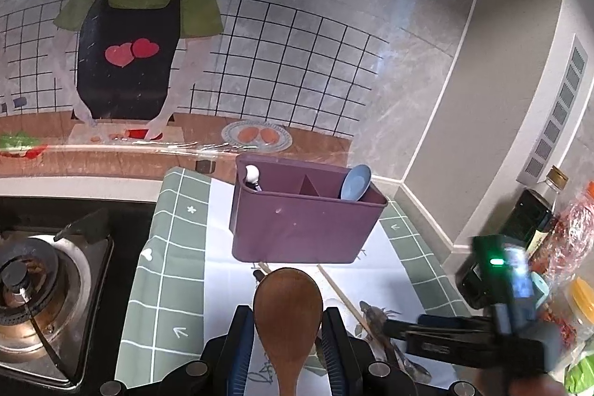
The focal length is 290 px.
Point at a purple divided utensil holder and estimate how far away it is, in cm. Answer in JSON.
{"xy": [299, 220], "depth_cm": 33.4}
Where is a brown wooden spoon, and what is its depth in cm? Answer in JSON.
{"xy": [288, 305], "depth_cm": 12.0}
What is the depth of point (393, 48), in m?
0.379
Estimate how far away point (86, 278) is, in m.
0.262
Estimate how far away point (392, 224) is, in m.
0.502
